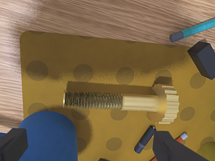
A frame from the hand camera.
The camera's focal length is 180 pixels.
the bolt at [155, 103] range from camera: 20.7 centimeters
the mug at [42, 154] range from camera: 15.1 centimeters
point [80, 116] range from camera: 23.2 centimeters
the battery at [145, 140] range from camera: 25.2 centimeters
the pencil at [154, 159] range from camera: 27.3 centimeters
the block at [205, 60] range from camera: 21.6 centimeters
